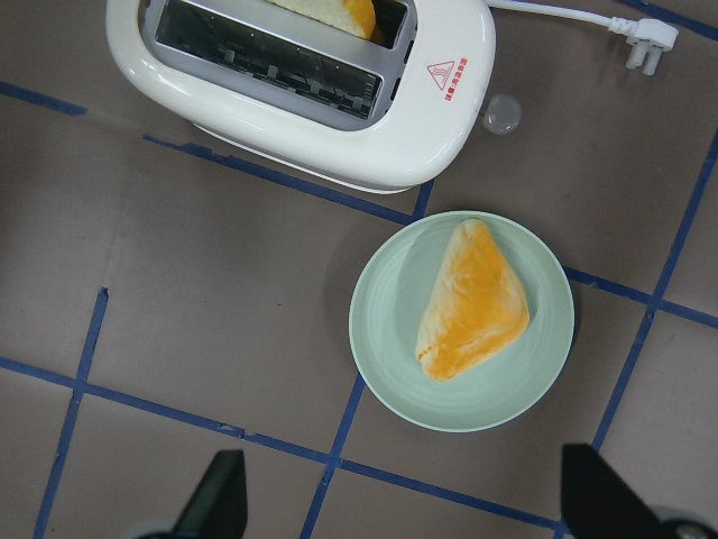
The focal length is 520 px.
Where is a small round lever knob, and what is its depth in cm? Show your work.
Pixel: (503, 112)
Opposite edges: (484, 114), (521, 114)
Apparent size = 521 - 484 = 37 px
Actual size ~ 2.3 cm
Depth = focal length * actual size / apparent size = 520 * 2.3 / 37 = 32.3 cm
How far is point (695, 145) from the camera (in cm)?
46.2
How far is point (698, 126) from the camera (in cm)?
46.0
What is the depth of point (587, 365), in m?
0.48
